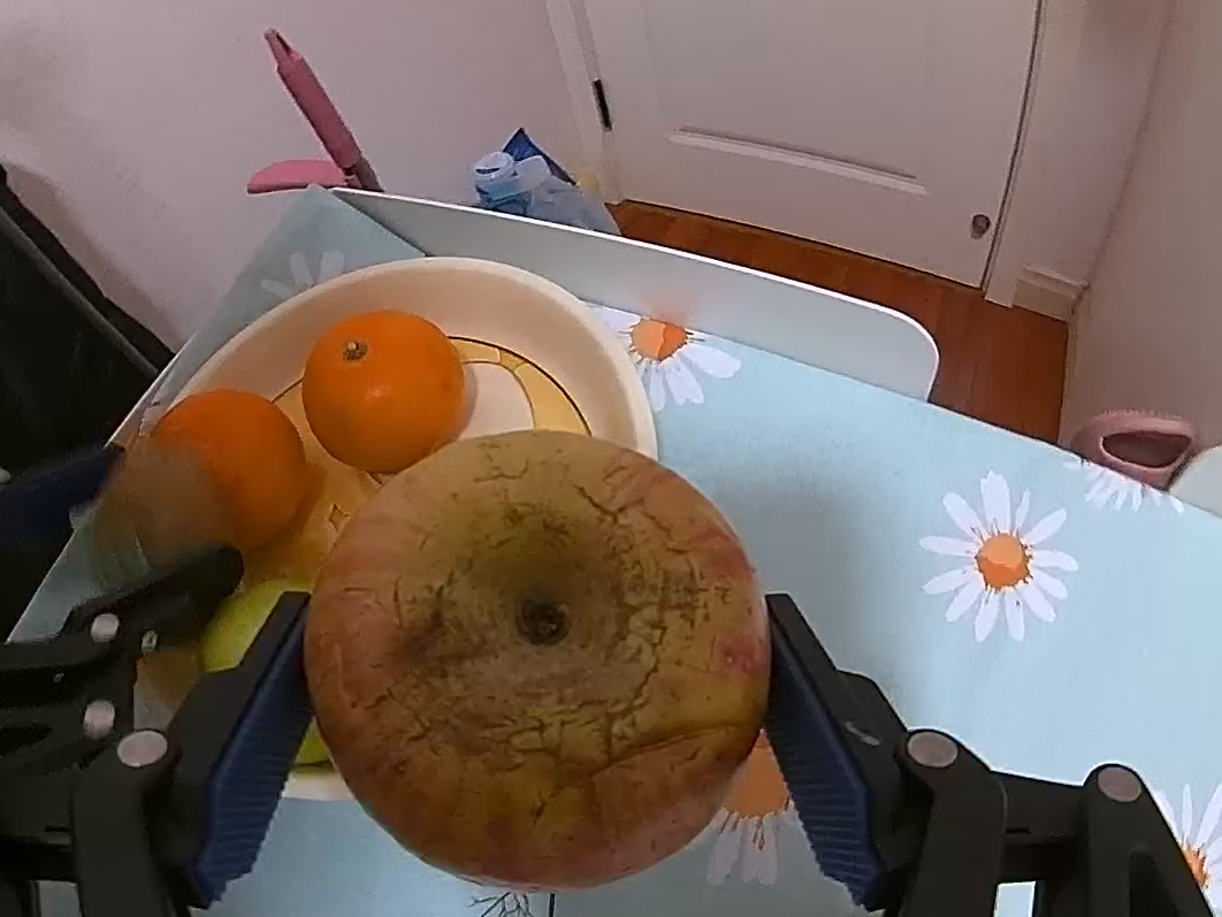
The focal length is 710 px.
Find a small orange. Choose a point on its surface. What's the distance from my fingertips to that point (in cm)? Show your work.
Where the fingertips would meet: pixel (536, 618), depth ~ 12.9 cm
Small orange: pixel (386, 380), depth ~ 22.6 cm
Forward = object depth - fingertip depth = 22.6 - 12.9 = 9.7 cm
Right of the fingertips ~ -4.8 cm
Down from the fingertips ~ -5.1 cm
Straight-line distance = sqrt(forward**2 + right**2 + down**2) = sqrt(9.7**2 + (-4.8)**2 + (-5.1)**2) = 12.0 cm
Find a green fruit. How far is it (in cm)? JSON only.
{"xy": [231, 628], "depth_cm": 17.0}
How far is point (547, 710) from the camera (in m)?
0.077
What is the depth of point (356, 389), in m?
0.226
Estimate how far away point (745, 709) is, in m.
0.084
